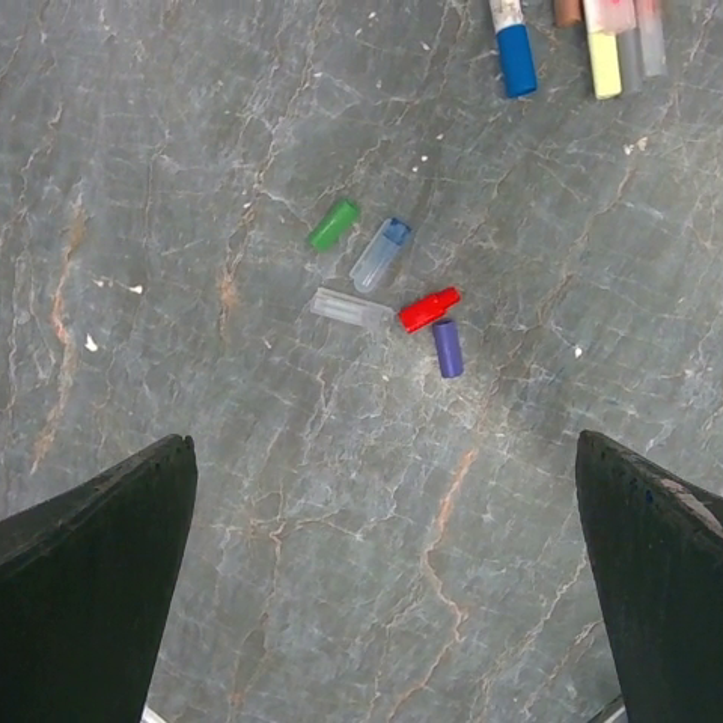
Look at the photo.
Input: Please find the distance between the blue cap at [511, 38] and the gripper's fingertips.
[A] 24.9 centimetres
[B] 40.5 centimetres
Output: A
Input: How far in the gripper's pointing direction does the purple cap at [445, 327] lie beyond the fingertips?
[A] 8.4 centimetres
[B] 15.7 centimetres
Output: B
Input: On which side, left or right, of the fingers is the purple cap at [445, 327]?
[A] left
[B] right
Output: B
